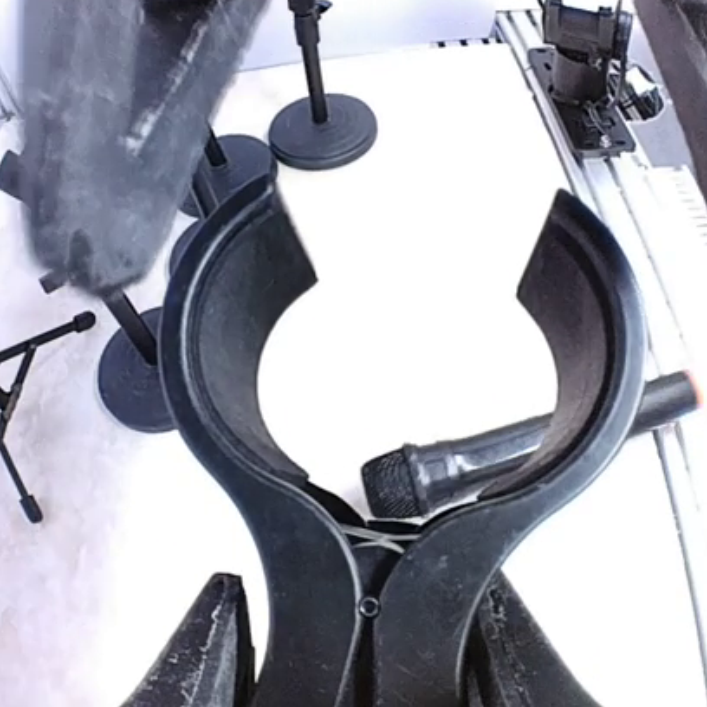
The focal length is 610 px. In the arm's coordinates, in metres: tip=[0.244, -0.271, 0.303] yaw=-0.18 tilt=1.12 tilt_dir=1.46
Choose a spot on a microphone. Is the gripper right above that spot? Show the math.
Microphone: pixel (395, 473)
Going straight down, the gripper lands at: (352, 597)
Gap right in the picture ≈ -0.007 m (as if seen from straight overhead; perspective puts the point's pixel right of the landing spot)
Gap up in the picture ≈ 0.118 m
Picture right, in the arm's axes = (cos(yaw), sin(yaw)) = (cos(-0.18), sin(-0.18)) = (0.984, -0.179)
Picture up, in the arm's axes = (-sin(yaw), cos(yaw)) = (0.179, 0.984)
Move = gap right · picture right + gap up · picture up = -0.007 · (0.984, -0.179) + 0.118 · (0.179, 0.984) = (0.014, 0.117) m
New position = tip + move = (0.244, -0.271) + (0.014, 0.117) = (0.258, -0.154) m
Length of the move = √(0.014² + 0.117²) = 0.118 m
Lined up (within 0.02 m)? 0.118 ≥ 0.02, so no
